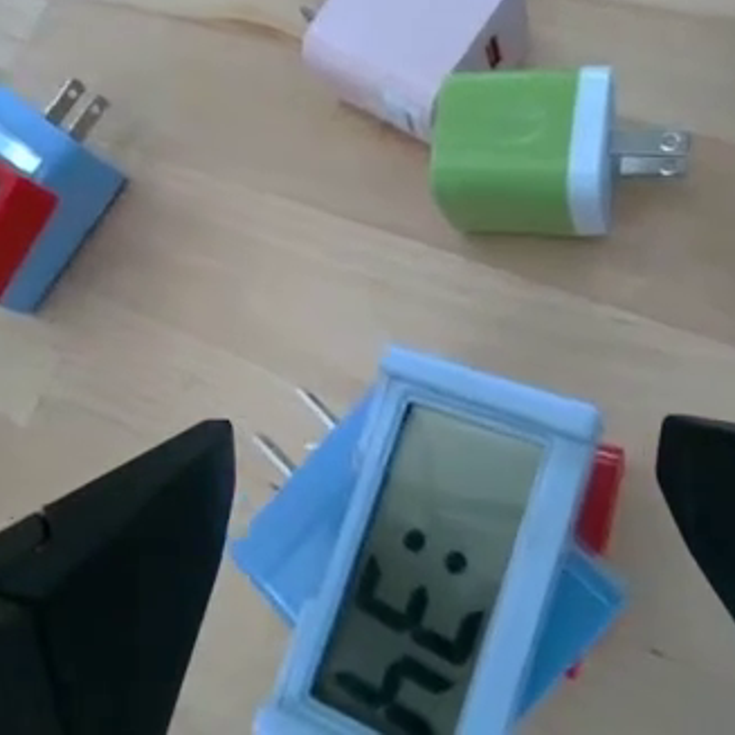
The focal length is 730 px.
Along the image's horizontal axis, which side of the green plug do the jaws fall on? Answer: left
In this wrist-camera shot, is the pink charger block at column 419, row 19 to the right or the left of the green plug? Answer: left
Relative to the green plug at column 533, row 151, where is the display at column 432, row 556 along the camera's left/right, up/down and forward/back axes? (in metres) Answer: 0.025 to the left, 0.072 down, 0.048 back
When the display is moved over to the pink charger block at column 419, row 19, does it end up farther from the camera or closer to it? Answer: farther
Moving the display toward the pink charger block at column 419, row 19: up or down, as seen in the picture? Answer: up
